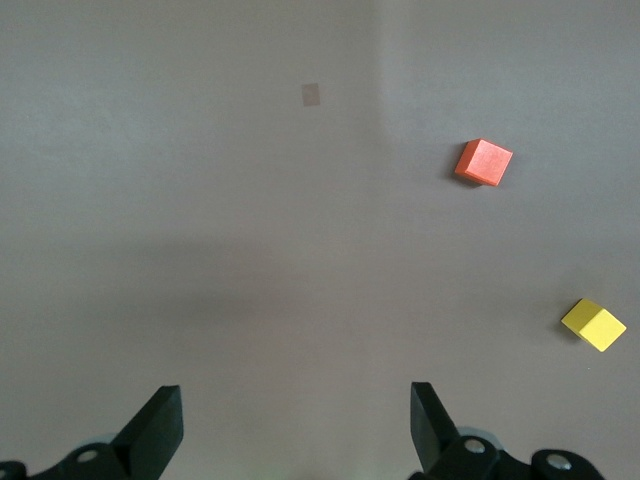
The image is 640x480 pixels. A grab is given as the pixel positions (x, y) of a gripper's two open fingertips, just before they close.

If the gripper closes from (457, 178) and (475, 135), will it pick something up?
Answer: Yes

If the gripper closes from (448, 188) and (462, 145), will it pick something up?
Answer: No

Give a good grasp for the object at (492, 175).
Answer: [[467, 192], [490, 133]]

